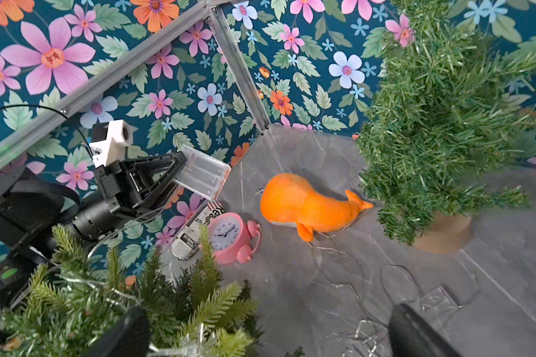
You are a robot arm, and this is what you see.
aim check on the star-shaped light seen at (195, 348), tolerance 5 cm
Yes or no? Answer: No.
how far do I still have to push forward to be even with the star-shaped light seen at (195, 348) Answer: 6.1 cm.
